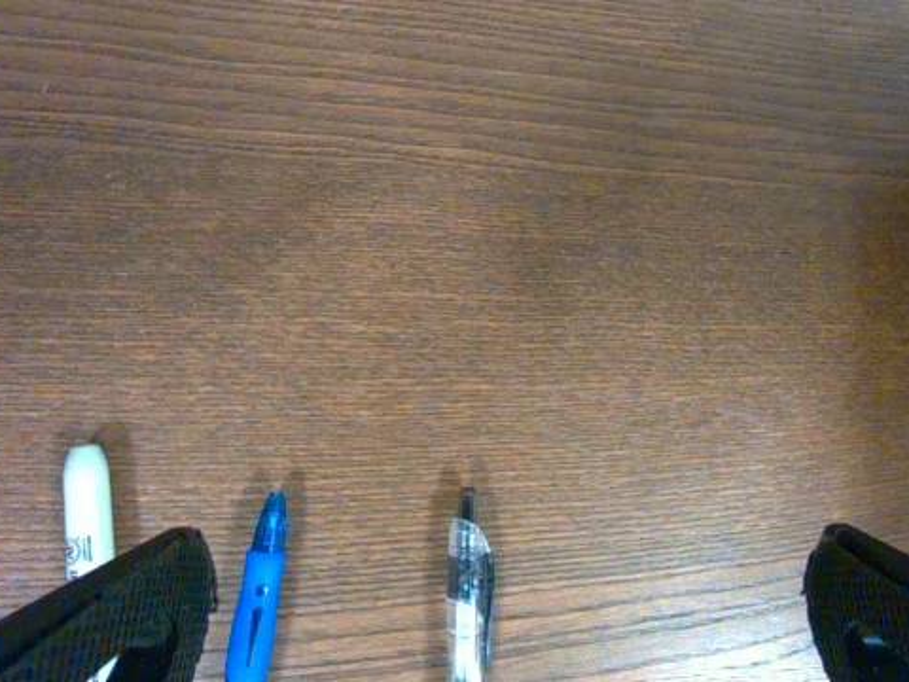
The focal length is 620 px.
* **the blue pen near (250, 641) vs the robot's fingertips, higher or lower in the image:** Lower
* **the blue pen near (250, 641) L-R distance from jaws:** Left 3 inches
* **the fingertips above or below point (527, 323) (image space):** Below
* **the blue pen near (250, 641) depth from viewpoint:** 7 inches
